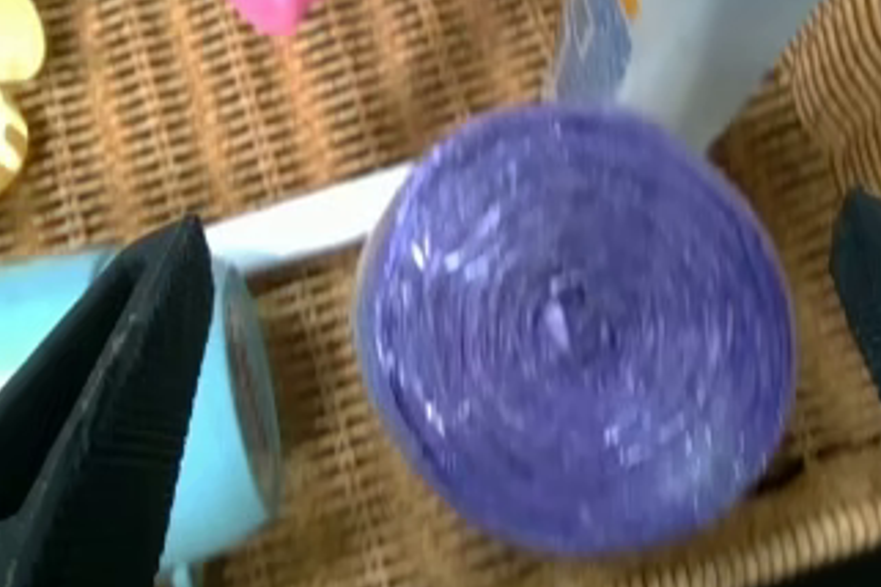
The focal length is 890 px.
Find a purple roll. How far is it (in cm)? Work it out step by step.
Location: (580, 336)
Endpoints: (414, 170), (739, 494)
Span in the image = sqrt((739 - 414)^2 + (494 - 170)^2) = 459 px
Actual span ≈ 6.5 cm
Depth = focal length * actual span / span in the image = 890 * 6.5 / 459 = 12.6 cm
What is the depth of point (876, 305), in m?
0.113
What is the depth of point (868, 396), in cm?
23.5
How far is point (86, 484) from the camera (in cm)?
8.2
